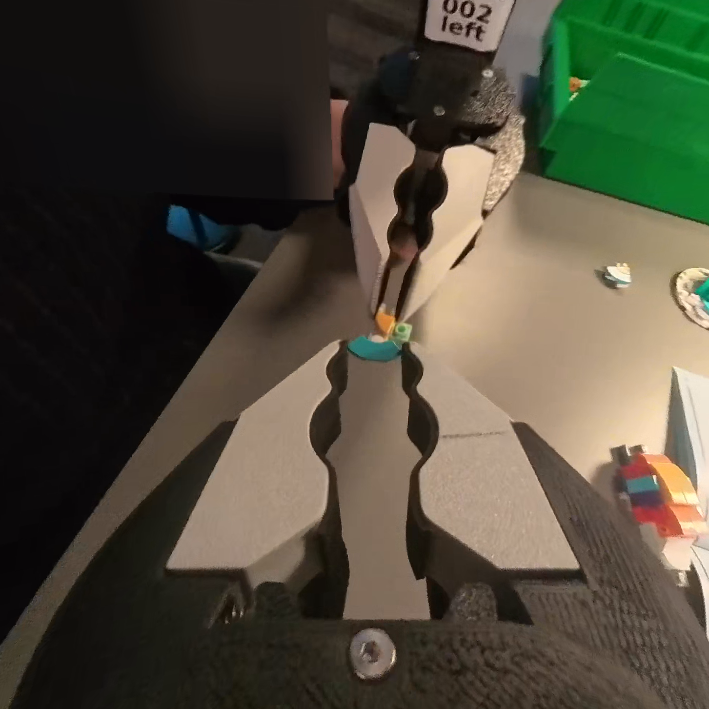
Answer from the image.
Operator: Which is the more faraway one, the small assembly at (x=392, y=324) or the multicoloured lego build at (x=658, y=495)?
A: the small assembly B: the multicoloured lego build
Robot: B: the multicoloured lego build
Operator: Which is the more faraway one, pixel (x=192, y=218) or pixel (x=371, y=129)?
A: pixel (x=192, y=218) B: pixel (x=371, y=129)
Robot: A: pixel (x=192, y=218)
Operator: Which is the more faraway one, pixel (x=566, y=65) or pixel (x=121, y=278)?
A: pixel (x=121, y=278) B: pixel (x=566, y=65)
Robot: B: pixel (x=566, y=65)
